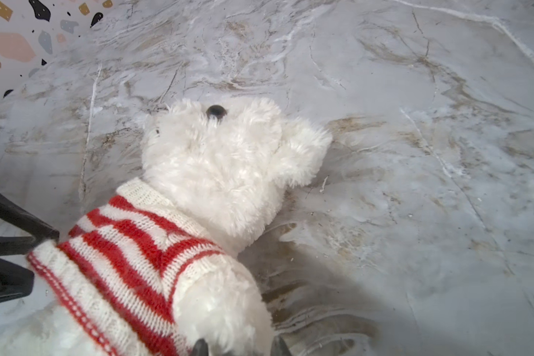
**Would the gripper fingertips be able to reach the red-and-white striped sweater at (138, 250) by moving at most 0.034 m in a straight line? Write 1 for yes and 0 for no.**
0

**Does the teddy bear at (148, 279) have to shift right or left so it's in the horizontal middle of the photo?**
Right.

